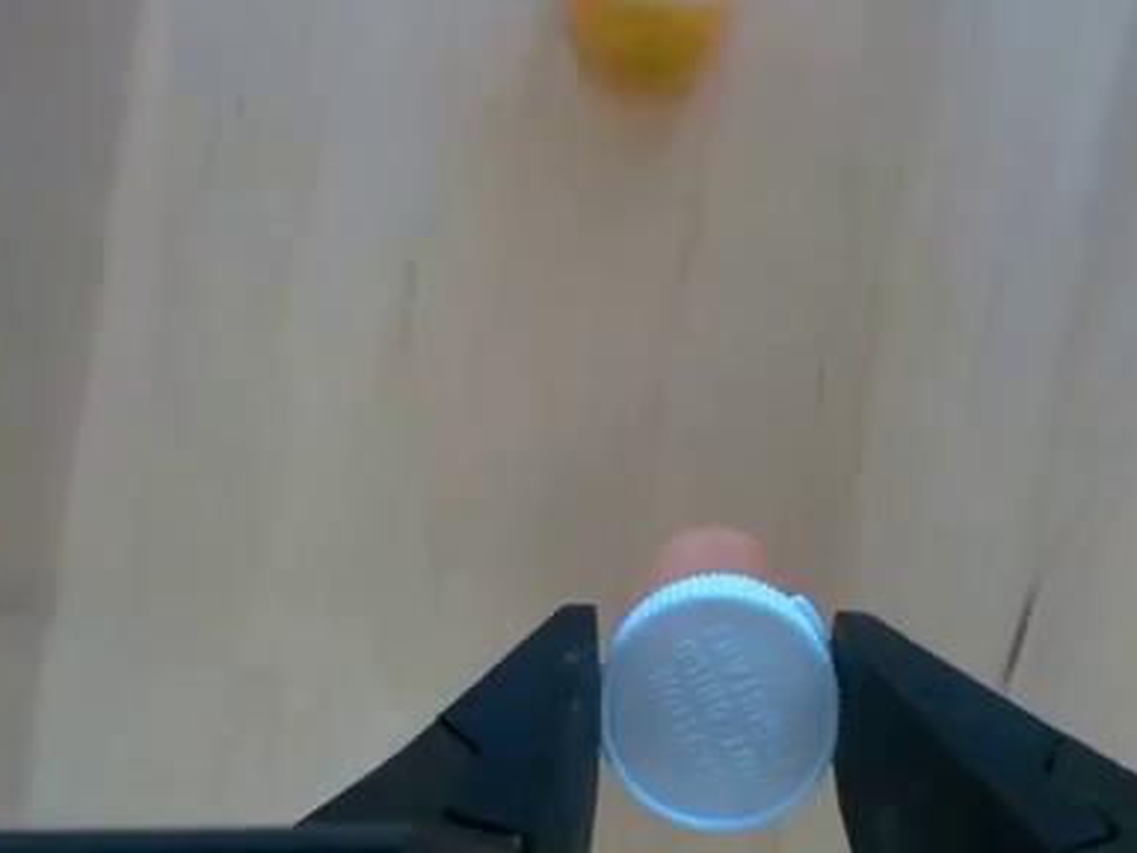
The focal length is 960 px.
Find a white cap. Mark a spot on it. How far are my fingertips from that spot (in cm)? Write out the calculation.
Where the fingertips would meet: pixel (721, 661), depth ≈ 11.0 cm
White cap: pixel (720, 706), depth ≈ 9.8 cm
Ahead = object depth − fingertip depth = 9.8 − 11.0 = -1.2 cm
Right of the fingertips ≈ -0.1 cm
Down from the fingertips ≈ 0.3 cm
Total distance = √(ahead² + right² + down²) = √((-1.2)² + (-0.1)² + 0.3²) = 1.2 cm
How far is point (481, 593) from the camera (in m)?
0.238
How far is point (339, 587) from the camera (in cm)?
23.6
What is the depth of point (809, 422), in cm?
23.8
